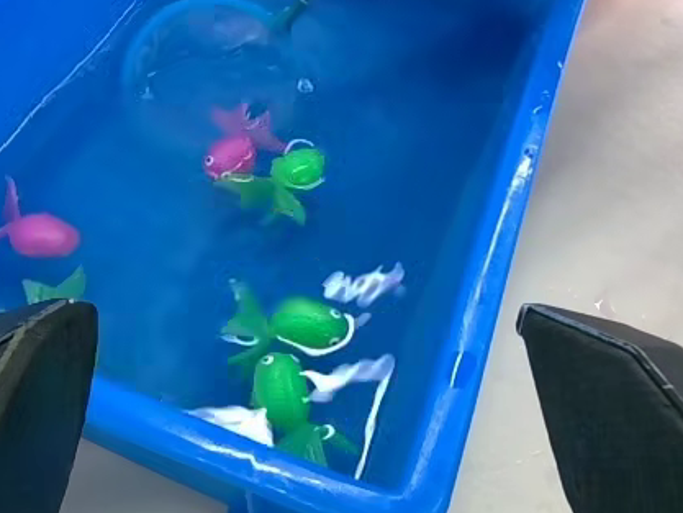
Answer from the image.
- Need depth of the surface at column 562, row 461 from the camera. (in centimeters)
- About 9.1 cm.
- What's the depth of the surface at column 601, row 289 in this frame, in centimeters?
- Roughly 26.2 cm from the viewpoint.
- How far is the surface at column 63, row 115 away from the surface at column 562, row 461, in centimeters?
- About 21.7 cm apart.
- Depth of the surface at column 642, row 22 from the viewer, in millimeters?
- The surface at column 642, row 22 sits about 373 mm away.
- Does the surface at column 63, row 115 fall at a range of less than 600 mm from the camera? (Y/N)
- Y
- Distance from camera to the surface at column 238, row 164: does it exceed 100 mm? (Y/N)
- Y
